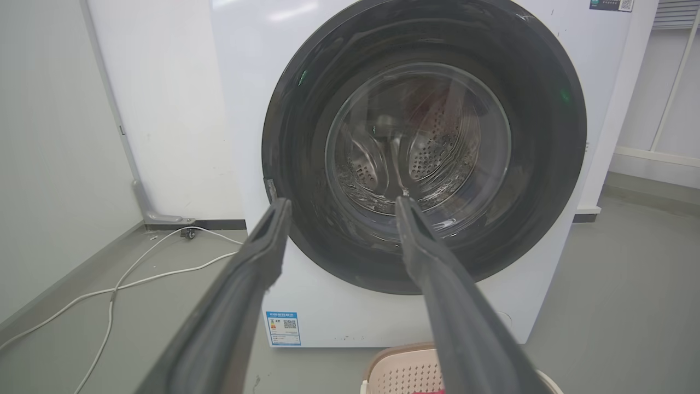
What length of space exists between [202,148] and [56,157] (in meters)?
0.420

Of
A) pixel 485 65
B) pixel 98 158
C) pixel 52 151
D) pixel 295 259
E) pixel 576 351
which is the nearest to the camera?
pixel 485 65

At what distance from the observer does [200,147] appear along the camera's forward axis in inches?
40.85

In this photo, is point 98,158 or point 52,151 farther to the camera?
point 98,158

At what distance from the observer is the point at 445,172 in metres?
0.526

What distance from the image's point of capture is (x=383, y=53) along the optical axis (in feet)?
1.221

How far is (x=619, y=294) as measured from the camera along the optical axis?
0.785 meters

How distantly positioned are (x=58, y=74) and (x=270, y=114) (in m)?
0.875

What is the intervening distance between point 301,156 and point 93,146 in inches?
36.59

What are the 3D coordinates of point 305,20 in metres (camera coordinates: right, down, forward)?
(-0.059, -0.234, 0.371)

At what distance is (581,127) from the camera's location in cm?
38.1

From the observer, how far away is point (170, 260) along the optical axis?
100.2cm

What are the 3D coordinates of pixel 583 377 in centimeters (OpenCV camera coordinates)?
(53.3, 42.9, 57.3)

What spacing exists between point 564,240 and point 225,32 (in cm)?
69.0

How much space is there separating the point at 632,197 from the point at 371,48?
178.2cm

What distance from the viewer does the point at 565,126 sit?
386 millimetres

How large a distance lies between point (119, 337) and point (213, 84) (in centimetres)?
82.0

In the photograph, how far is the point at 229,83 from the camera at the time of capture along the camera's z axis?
0.403 meters

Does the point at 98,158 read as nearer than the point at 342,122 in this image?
No

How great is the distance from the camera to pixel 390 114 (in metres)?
0.462

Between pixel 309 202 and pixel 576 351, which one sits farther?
pixel 576 351

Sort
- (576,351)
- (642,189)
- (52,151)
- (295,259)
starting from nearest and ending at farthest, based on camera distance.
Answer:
(295,259) → (576,351) → (52,151) → (642,189)

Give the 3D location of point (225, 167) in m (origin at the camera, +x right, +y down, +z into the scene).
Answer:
(-0.489, -0.083, 1.068)
